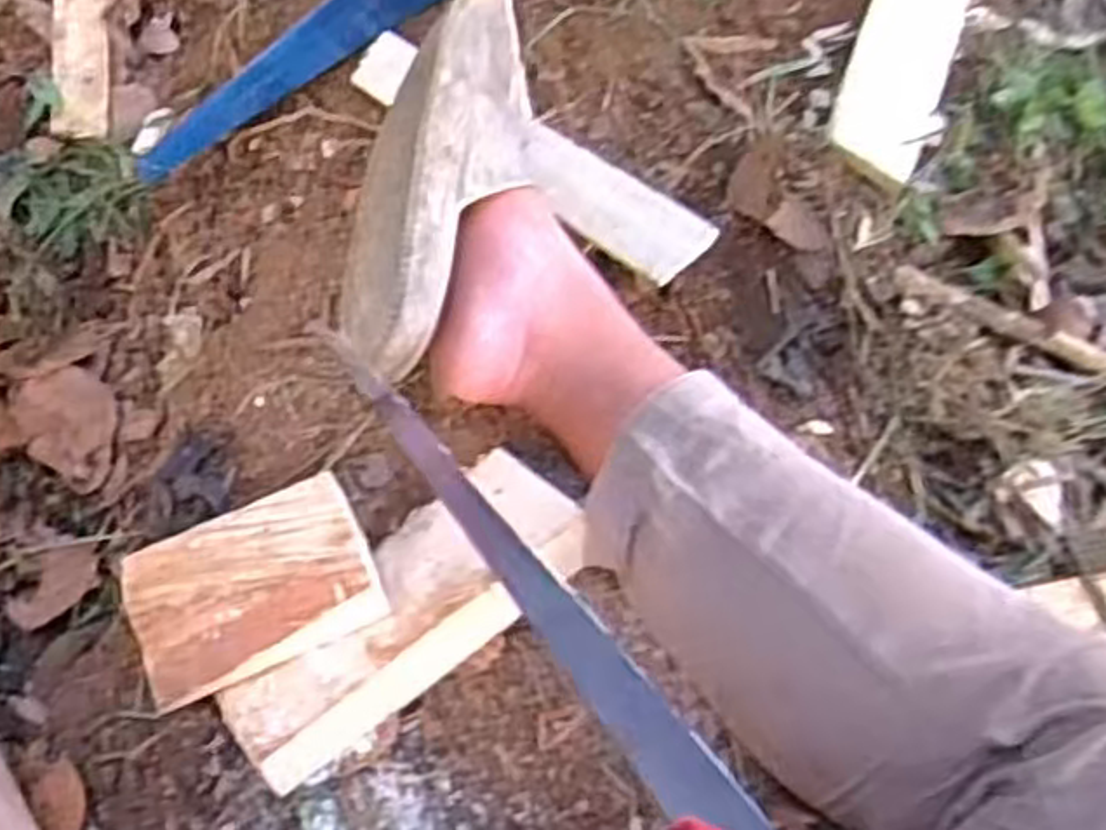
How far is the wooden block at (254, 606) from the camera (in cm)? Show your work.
Endpoints: (135, 639), (367, 540)
Real size ≈ 14.5 cm
Size in pixels = √((367 - 135)² + (639 - 540)²) = 252 px
Focal length ≈ 1160 px
Depth = focal length · real size / size in pixels = 1160 · 14.5 / 252 = 66.7 cm
